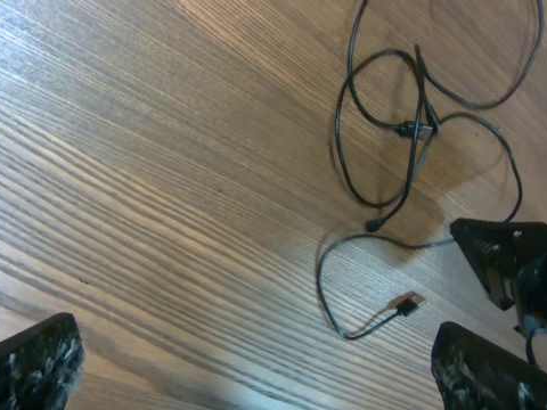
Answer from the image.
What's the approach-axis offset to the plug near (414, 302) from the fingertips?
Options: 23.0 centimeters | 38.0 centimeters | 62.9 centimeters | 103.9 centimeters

23.0 centimeters

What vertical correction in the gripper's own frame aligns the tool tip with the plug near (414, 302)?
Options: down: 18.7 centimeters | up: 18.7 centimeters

down: 18.7 centimeters

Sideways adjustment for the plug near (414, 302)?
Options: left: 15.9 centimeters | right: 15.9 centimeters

right: 15.9 centimeters

